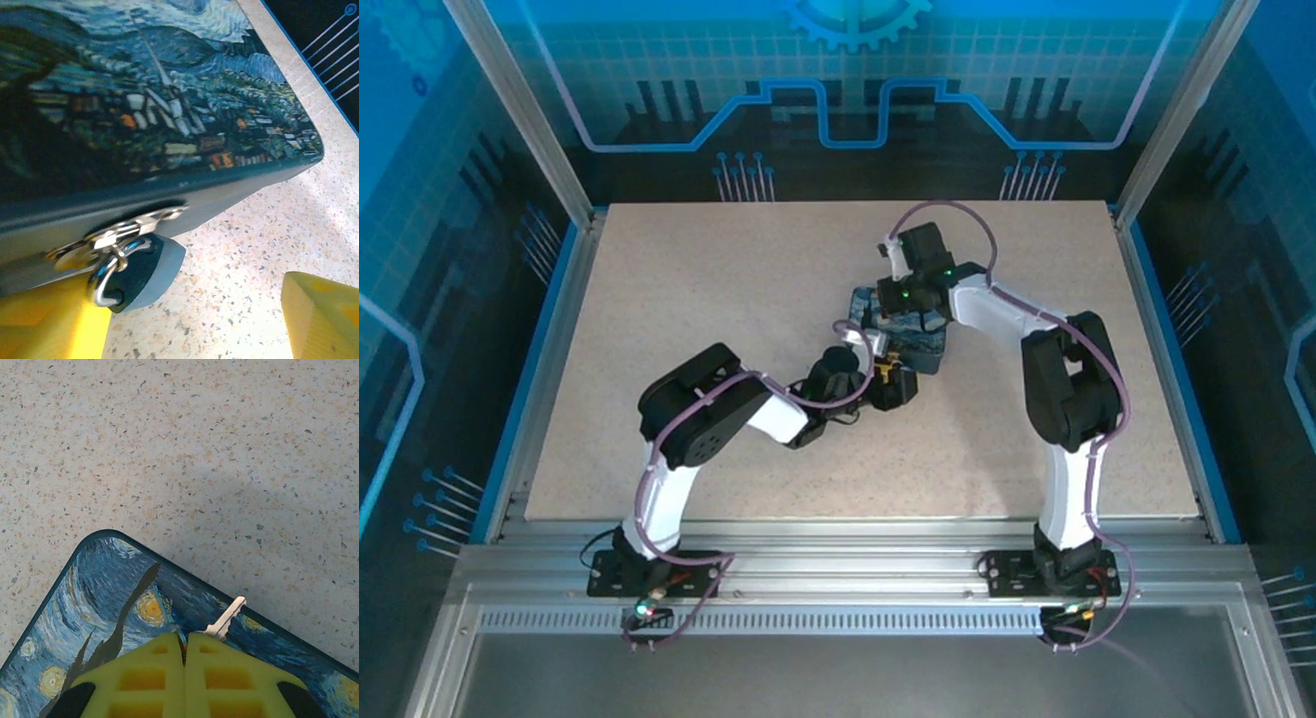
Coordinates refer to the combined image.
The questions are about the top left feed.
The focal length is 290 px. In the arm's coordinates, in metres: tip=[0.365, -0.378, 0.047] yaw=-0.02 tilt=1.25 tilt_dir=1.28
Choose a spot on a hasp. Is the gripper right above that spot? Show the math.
Hasp: at (130, 229)
Where the gripper would land: (143, 308)
Error right in the picture ≈ -0.037 m
Error up in the picture ≈ -0.003 m
Picture right, in the arm's axes = (cos(yaw), sin(yaw)) = (cos(-0.02), sin(-0.02)) = (1.000, -0.020)
Picture up, in the arm's axes = (-sin(yaw), cos(yaw)) = (0.020, 1.000)
Move = error right · picture right + error up · picture up = -0.037 · (1.000, -0.020) + (-0.003) · (0.020, 1.000) = (-0.037, -0.002) m
New position = tip + move = (0.365, -0.378) + (-0.037, -0.002) = (0.328, -0.380) m
Distance to move = √((-0.037)² + (-0.002)²) = 0.037 m
Lined up (within 0.02 m)? 0.037 ≥ 0.02, so no
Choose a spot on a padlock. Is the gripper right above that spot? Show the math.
Padlock: at (137, 270)
Where the gripper would land: (143, 308)
Error right in the picture ≈ -0.022 m
Error up in the picture ≈ 0.000 m
Picture right, in the arm's axes = (cos(yaw), sin(yaw)) = (cos(-0.02), sin(-0.02)) = (1.000, -0.020)
Picture up, in the arm's axes = (-sin(yaw), cos(yaw)) = (0.020, 1.000)
Move = error right · picture right + error up · picture up = -0.022 · (1.000, -0.020) + 0.000 · (0.020, 1.000) = (-0.022, 0.000) m
New position = tip + move = (0.365, -0.378) + (-0.022, 0.000) = (0.343, -0.378) m
Distance to move = √((-0.022)² + 0.000²) = 0.022 m
Lined up (within 0.02 m)? 0.022 ≥ 0.02, so no
